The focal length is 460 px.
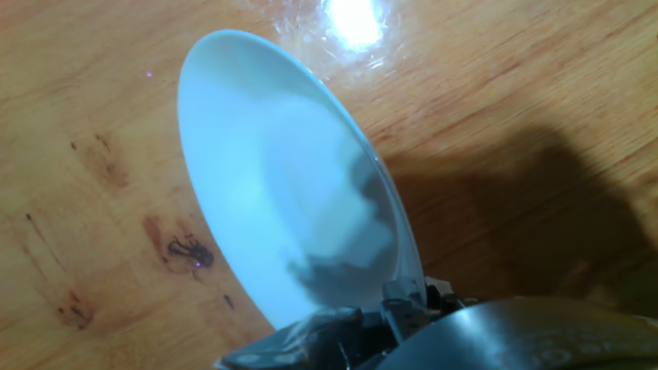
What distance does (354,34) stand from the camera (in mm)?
308

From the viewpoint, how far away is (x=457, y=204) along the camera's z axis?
1.079 feet

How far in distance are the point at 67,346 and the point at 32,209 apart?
111 mm

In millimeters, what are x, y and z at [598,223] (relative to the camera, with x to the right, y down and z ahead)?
(184, 25, 327)

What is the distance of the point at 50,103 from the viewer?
32.7cm

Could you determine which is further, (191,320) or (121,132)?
(191,320)

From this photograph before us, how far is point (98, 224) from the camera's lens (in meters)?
0.343

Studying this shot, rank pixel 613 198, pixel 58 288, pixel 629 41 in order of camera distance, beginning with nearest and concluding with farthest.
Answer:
1. pixel 629 41
2. pixel 613 198
3. pixel 58 288

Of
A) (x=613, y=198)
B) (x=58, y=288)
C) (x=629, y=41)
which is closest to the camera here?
(x=629, y=41)

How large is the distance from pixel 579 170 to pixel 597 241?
0.054 meters

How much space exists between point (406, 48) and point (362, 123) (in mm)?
57

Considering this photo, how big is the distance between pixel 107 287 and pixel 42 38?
0.598 ft

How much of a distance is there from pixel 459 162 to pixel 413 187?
3.5cm

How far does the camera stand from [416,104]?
12.44 inches

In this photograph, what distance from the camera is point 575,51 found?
305 millimetres

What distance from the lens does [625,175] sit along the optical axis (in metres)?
0.320

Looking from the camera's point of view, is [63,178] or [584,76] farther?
[63,178]

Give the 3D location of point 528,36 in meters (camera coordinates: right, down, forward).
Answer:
(0.125, -0.099, 0.304)

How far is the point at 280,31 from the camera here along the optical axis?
1.017 feet

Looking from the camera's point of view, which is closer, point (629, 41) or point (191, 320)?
point (629, 41)

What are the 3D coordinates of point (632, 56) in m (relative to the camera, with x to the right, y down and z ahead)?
(0.193, -0.086, 0.304)

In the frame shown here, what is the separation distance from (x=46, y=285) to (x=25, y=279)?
0.017 metres

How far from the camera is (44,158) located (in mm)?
335
